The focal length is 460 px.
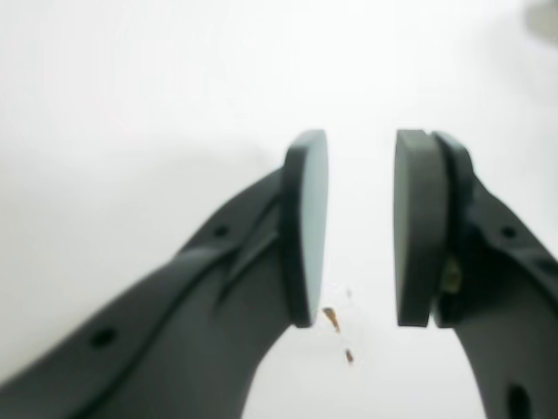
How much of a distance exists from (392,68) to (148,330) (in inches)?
6.29

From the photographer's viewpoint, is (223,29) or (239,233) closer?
(239,233)

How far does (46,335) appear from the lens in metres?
0.219

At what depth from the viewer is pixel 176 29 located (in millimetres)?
219

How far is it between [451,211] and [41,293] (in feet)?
0.633

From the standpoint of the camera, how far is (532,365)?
0.066m

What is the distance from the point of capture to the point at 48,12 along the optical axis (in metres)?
0.238

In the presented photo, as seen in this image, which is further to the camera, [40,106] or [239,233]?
[40,106]

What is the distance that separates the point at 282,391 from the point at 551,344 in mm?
145

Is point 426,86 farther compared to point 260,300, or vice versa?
point 426,86

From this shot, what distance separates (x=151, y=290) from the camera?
74 millimetres

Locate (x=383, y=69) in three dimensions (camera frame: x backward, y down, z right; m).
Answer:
(-0.191, -0.060, 0.045)

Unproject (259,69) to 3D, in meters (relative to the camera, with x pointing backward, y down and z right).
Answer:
(-0.207, -0.062, -0.008)

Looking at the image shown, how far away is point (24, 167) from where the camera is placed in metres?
0.231

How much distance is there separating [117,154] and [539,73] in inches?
7.34

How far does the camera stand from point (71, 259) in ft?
0.723

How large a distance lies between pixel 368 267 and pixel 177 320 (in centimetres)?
12.7

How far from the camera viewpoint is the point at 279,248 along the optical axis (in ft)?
0.301

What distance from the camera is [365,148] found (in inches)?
7.47

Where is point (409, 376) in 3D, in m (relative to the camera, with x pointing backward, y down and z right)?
(-0.178, 0.066, 0.052)

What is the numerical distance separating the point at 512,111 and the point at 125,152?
0.554 ft
